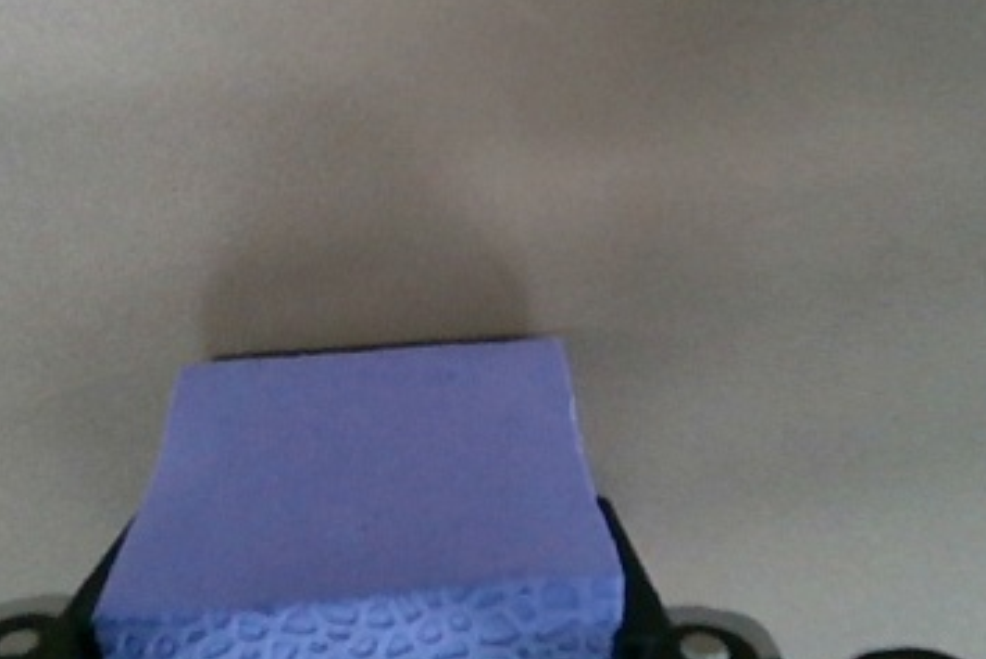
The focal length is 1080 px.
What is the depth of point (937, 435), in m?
0.179
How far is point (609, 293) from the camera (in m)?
0.170
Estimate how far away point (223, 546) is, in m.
0.126
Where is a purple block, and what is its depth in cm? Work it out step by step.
Location: (362, 607)
Opposite edges: (100, 604), (621, 579)
Apparent size = √((621 - 100)² + (604 - 579)²) = 522 px
Real size ≈ 5.7 cm
Distance from the camera = focal length · real size / apparent size = 1080 · 5.7 / 522 = 11.8 cm
